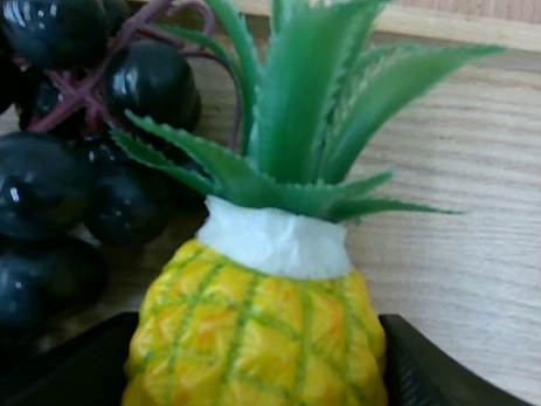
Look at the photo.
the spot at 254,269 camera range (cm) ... 8.8
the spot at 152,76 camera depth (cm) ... 10.3
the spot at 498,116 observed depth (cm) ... 13.6
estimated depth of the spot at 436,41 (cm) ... 12.7
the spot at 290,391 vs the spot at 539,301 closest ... spot at 290,391
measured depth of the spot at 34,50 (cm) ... 9.9
